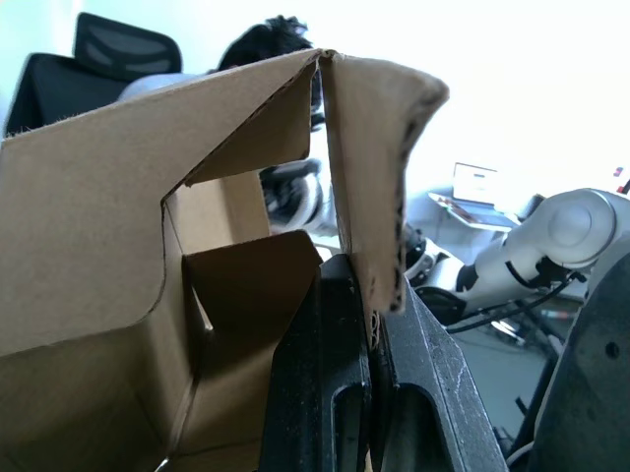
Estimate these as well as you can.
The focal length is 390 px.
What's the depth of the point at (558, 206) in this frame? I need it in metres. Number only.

0.318

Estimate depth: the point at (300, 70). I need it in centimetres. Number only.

6.2

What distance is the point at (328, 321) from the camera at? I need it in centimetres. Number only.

6.9

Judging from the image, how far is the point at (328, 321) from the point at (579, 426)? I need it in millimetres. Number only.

303

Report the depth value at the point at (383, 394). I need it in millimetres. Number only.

63

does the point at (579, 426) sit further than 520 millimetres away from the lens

no

